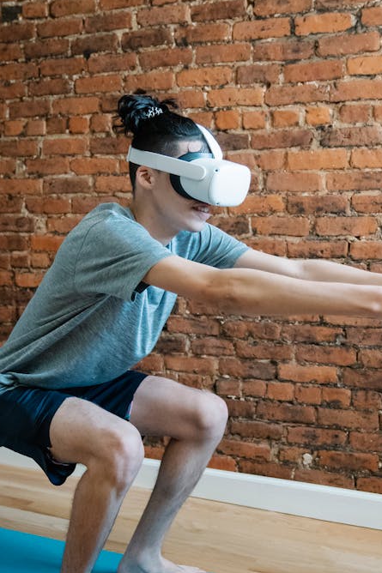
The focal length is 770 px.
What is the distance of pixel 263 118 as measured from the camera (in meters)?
2.85

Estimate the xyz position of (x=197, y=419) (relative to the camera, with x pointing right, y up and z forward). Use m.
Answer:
(0.02, -0.38, 2.18)

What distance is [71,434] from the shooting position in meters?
1.92

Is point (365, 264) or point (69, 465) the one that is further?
point (365, 264)

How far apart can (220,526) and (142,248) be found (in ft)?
4.38

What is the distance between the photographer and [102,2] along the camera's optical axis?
312 cm

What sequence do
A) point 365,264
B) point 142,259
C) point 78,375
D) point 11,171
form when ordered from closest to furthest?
point 142,259
point 78,375
point 365,264
point 11,171

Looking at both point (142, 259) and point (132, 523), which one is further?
point (132, 523)

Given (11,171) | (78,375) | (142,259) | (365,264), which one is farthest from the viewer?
(11,171)

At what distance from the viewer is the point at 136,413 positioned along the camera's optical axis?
2.23m

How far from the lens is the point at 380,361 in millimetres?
2710

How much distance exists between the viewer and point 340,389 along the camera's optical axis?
2782 millimetres

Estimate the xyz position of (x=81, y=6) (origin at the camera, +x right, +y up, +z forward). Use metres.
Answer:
(-0.44, 1.12, 3.17)

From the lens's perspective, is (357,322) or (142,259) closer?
(142,259)

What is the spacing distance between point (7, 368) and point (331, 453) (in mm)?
1304

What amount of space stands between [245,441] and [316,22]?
1560mm

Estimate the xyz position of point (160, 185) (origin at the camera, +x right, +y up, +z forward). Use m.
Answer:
(-0.08, 0.27, 2.07)

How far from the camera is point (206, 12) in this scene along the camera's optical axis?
2.92 meters

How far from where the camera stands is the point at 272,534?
2.65 m

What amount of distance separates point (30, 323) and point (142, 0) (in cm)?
152

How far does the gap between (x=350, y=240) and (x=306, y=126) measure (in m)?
0.44

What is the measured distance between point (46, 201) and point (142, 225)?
4.23ft

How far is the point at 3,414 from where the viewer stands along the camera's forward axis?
6.69ft
